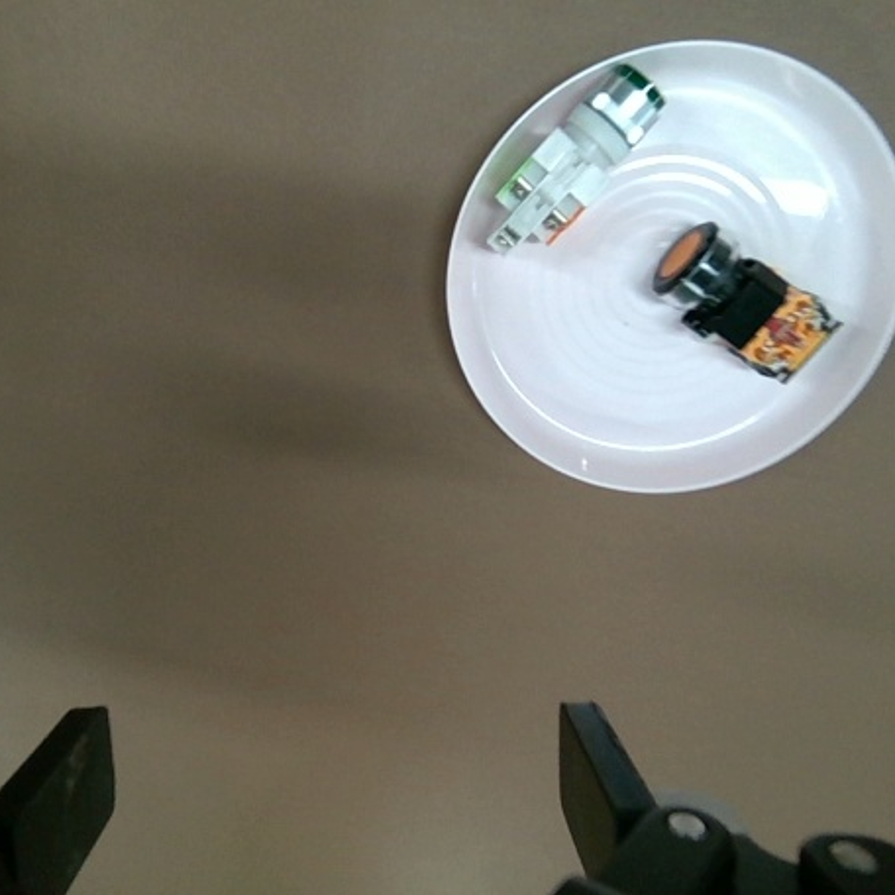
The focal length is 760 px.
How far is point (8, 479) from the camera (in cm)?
40.3
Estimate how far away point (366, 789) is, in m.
0.44
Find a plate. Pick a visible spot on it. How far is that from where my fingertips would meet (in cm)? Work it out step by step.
Where the fingertips would meet: pixel (335, 719), depth ≈ 16.4 cm
Plate: pixel (587, 369), depth ≈ 34.6 cm
Forward = object depth − fingertip depth = 34.6 − 16.4 = 18.2 cm
Right of the fingertips ≈ 10.3 cm
Down from the fingertips ≈ -9.3 cm
Distance = √(forward² + right² + down²) = √(18.2² + 10.3² + (-9.3)²) = 22.9 cm
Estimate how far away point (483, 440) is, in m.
0.36
